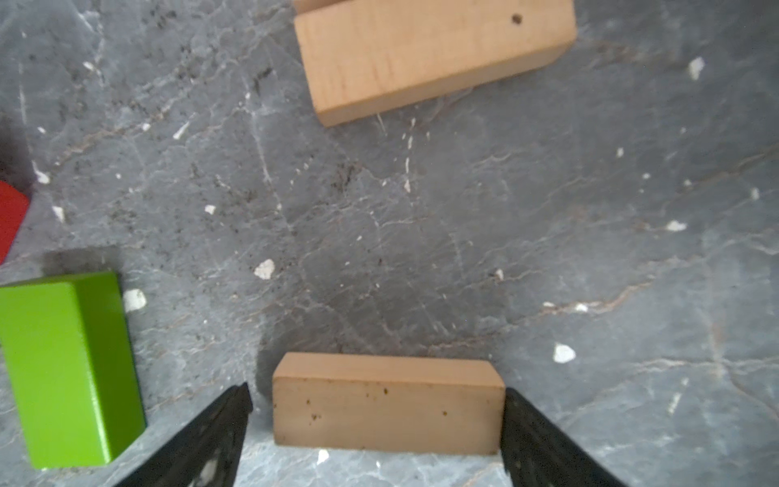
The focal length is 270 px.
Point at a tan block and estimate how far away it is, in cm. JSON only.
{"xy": [347, 401], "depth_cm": 8.7}
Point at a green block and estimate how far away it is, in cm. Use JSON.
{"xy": [63, 328], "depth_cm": 8.7}
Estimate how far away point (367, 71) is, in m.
0.076
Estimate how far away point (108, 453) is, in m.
0.093
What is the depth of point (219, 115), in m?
0.093
